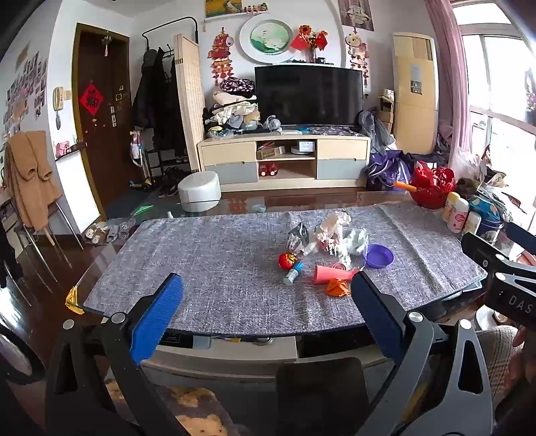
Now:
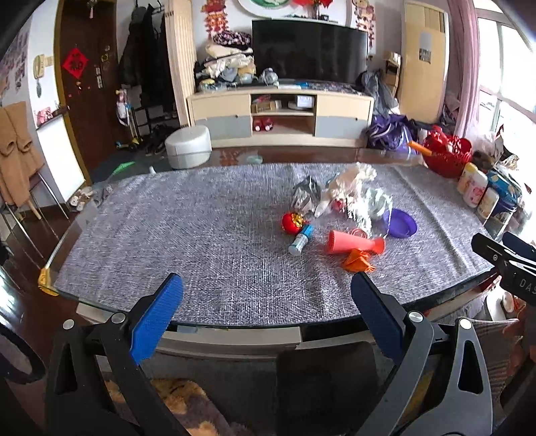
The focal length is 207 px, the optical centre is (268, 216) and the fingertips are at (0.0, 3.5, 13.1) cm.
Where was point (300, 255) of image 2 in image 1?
[292, 285]
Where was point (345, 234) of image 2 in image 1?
[327, 268]
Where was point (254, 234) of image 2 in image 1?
[257, 270]
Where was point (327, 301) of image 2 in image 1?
[311, 317]
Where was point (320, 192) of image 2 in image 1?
[308, 235]
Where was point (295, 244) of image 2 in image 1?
[288, 277]
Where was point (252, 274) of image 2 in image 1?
[255, 299]
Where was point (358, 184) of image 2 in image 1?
[339, 228]
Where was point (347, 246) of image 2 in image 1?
[328, 276]
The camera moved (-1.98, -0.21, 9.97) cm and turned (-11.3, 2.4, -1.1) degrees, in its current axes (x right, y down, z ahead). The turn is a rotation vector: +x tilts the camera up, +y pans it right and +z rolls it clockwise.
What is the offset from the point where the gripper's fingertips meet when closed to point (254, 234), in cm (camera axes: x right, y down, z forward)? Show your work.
Same point in image 1: (257, 270)
Lens distortion: small
Corrected for the turn = (257, 270) rotated by (11.3, -2.4, 1.1) degrees = (248, 228)
Disparity in x = 248 - 254 = -6 px, too small to triangulate
Estimated depth ≈ 33.4 cm
Right of the camera = (x - centre x) × depth / focal length = (254 - 268) × 33.4 / 207 = -2.3 cm
Down from the camera = (y - centre y) × depth / focal length = (234 - 216) × 33.4 / 207 = 2.9 cm
Offset = (right, down, depth) - fingertips = (-2.3, 2.9, 33.4) - (0.0, 3.5, 13.1) = (-2.3, -0.6, 20.3) cm
Is that point where the fingertips would close? no
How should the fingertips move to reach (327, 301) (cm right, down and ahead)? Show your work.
Same point in image 1: (311, 317)
Lens distortion: too large to triangulate
Estimated depth ≈ 24.1 cm
Right of the camera ≈ 7.5 cm
Down from the camera ≈ 10.8 cm
Offset = (right, down, depth) - fingertips = (7.5, 10.8, 24.1) - (0.0, 3.5, 13.1) = (7.5, 7.3, 11.0) cm
Is that point where the fingertips would close? no
